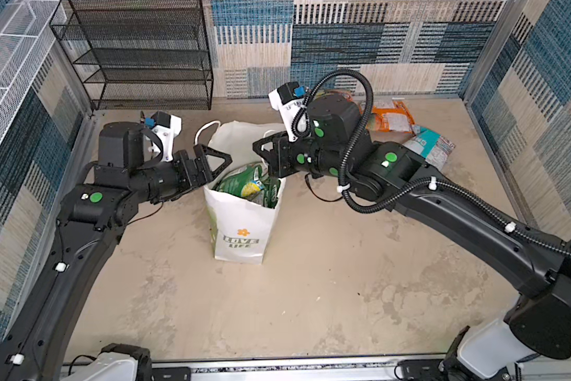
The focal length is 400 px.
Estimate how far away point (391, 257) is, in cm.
91.7
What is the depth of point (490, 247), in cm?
46.4
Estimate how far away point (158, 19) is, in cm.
105.2
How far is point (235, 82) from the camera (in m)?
1.23
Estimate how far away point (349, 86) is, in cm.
126.5
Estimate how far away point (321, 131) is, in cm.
54.8
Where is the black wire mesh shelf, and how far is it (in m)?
(135, 49), 1.129 m
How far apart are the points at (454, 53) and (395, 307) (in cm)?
74.8
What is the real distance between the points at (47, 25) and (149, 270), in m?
0.58
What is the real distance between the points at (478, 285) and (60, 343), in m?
0.82
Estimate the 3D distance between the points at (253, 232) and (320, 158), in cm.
26.3
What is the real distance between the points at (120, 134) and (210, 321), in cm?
48.4
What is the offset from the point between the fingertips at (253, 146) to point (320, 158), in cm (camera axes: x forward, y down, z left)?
-12.6, 1.6, -10.3
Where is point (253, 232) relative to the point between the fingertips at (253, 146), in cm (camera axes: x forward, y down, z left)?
6.0, 17.0, 0.2
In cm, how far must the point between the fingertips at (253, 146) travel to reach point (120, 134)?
25.1
